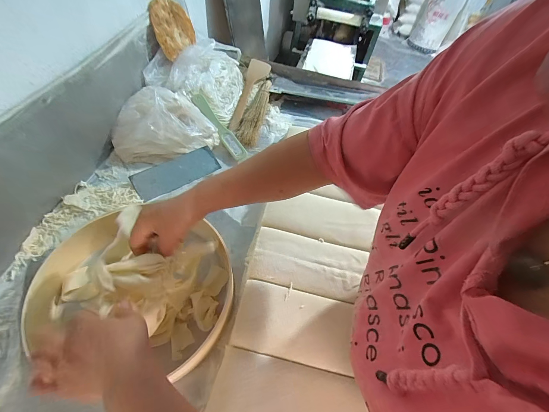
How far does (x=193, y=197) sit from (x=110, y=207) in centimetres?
28.9

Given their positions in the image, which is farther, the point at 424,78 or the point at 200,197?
the point at 200,197

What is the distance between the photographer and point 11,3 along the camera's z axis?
0.758 metres

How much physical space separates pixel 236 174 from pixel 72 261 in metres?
0.335

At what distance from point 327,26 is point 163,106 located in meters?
2.034

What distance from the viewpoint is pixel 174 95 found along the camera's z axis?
619 mm

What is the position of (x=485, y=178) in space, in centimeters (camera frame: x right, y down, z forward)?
(13.9, -1.8, 17.0)

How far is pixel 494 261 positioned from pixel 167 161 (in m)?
0.630

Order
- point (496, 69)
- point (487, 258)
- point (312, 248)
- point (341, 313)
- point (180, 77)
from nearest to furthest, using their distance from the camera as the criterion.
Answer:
1. point (487, 258)
2. point (496, 69)
3. point (341, 313)
4. point (312, 248)
5. point (180, 77)

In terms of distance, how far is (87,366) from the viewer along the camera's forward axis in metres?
0.262

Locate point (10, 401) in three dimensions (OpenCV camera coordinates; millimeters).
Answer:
(-376, 278, 364)

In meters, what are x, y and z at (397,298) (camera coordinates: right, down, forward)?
(0.115, 0.087, 0.242)

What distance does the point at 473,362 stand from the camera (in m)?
0.139

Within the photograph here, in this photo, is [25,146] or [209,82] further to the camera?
[209,82]

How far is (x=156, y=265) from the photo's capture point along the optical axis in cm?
36.7

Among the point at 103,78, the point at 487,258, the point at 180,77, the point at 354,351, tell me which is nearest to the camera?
the point at 487,258

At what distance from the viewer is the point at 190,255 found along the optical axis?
444 mm

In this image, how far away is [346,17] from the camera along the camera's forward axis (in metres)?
1.490

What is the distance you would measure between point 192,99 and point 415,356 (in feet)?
2.325

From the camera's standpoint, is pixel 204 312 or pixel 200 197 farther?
pixel 204 312

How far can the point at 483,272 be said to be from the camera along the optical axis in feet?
0.493

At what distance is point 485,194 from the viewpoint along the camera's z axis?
174mm

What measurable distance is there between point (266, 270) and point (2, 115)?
49.1 cm
